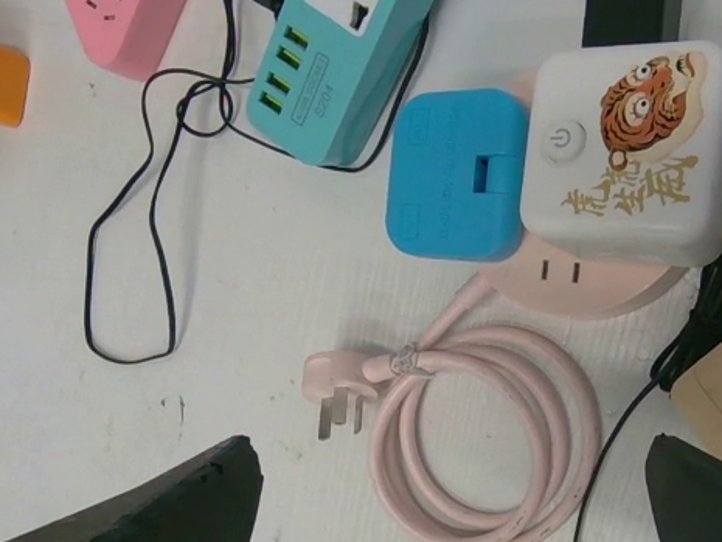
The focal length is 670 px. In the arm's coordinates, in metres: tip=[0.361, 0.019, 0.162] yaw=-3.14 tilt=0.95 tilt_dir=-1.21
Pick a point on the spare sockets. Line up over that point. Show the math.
Spare sockets: pixel (632, 156)
Going straight down, the gripper lands at: (614, 406)
Offset right in the image ~ 0.027 m
Offset up in the image ~ 0.077 m
Image right, in the arm's axes = (cos(yaw), sin(yaw)) = (cos(-3.14), sin(-3.14)) = (-1.000, -0.002)
Image up, in the arm's axes = (-sin(yaw), cos(yaw)) = (0.002, -1.000)
Move = offset right * image right + offset up * image up = 0.027 * (-1.000, -0.002) + 0.077 * (0.002, -1.000) = (-0.027, -0.077) m
Goal = tip + move = (0.361, 0.019) + (-0.027, -0.077) = (0.334, -0.058) m
Distance to move = sqrt((-0.027)**2 + (-0.077)**2) = 0.082 m
Already lined up (within 0.02 m)? 0.082 >= 0.02, so no
